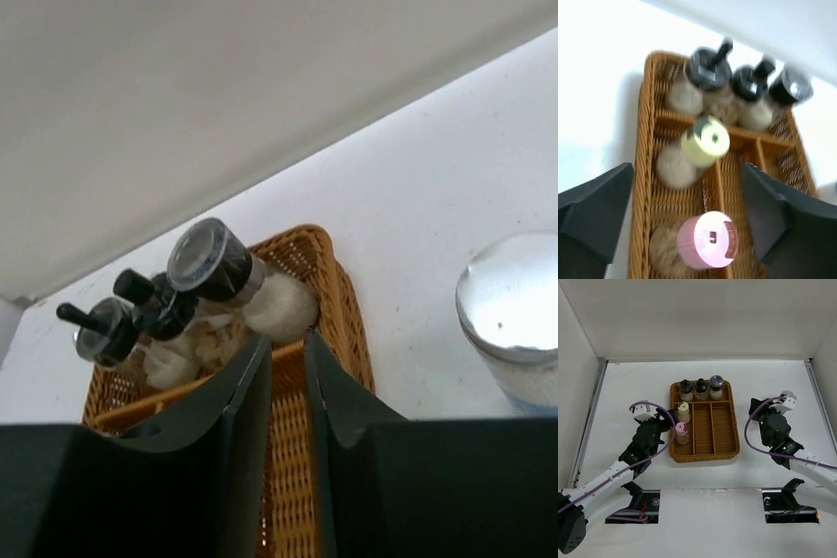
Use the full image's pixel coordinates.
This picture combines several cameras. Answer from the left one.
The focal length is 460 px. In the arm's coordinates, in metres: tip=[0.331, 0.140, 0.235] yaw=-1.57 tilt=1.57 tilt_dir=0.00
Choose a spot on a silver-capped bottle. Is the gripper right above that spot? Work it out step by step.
Silver-capped bottle: at (539, 320)
Where the gripper would land: (479, 496)
Offset right in the picture ~ 0.072 m
Offset up in the picture ~ 0.020 m
Picture right, in the arm's axes = (cos(yaw), sin(yaw)) = (cos(-1.57), sin(-1.57)) = (0.001, -1.000)
Picture up, in the arm's axes = (-sin(yaw), cos(yaw)) = (1.000, 0.001)
Move = offset right * picture right + offset up * picture up = 0.072 * (0.001, -1.000) + 0.020 * (1.000, 0.001) = (0.020, -0.072) m
New position = tip + move = (0.331, 0.140) + (0.020, -0.072) = (0.351, 0.068) m
Distance to move = sqrt(0.020**2 + (-0.072)**2) = 0.075 m
Lined up (within 0.02 m)? 0.075 >= 0.02, so no
